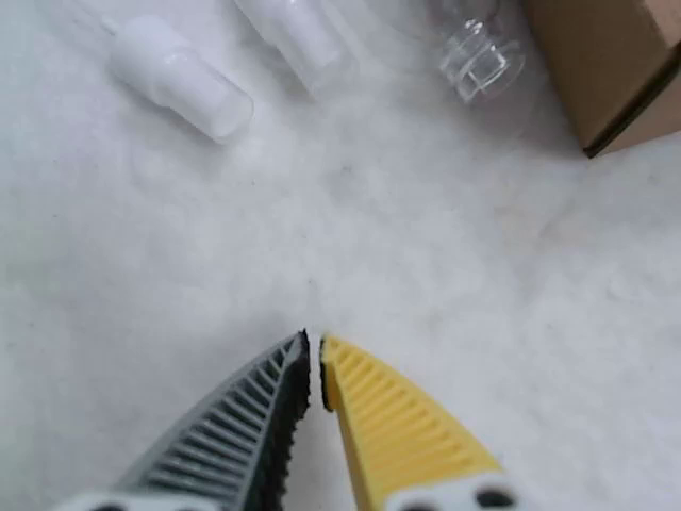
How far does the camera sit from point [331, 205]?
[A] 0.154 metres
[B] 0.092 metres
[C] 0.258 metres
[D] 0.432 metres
[A] 0.154 metres
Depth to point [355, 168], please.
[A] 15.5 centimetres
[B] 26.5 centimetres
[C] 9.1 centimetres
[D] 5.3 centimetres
[A] 15.5 centimetres
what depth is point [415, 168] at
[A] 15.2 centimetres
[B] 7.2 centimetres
[A] 15.2 centimetres
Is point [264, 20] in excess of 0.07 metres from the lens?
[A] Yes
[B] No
[A] Yes
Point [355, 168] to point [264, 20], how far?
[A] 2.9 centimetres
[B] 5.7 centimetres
[B] 5.7 centimetres
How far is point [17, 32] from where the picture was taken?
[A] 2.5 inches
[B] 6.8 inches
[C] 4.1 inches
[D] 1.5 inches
[B] 6.8 inches
